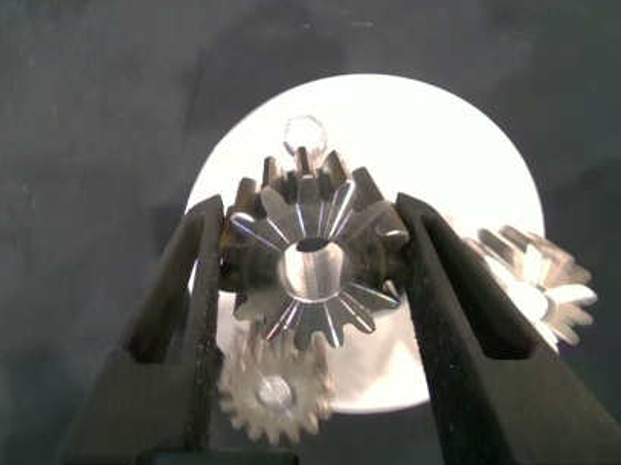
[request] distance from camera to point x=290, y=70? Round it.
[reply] 18 cm.
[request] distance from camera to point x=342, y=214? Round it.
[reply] 10 cm.
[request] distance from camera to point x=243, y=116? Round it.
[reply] 19 cm.
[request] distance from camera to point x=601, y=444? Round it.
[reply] 7 cm.
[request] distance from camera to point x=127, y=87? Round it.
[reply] 18 cm.
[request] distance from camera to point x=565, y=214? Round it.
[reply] 20 cm.
